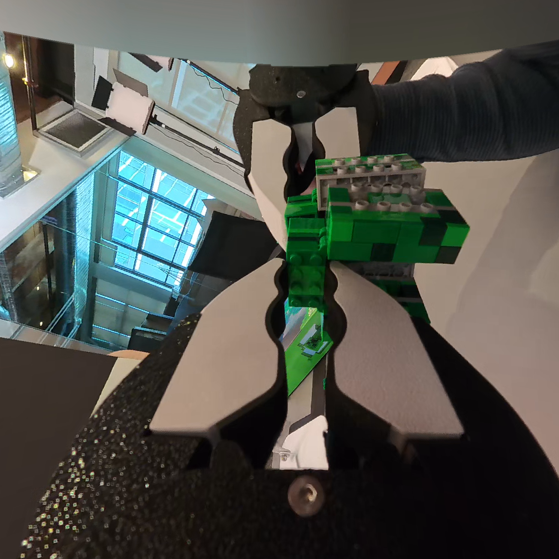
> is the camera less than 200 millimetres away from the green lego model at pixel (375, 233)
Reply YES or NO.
YES.
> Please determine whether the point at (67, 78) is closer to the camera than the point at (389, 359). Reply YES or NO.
NO.
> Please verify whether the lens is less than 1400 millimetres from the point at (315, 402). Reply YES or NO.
YES.
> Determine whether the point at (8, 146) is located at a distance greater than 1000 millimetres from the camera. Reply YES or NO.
YES.
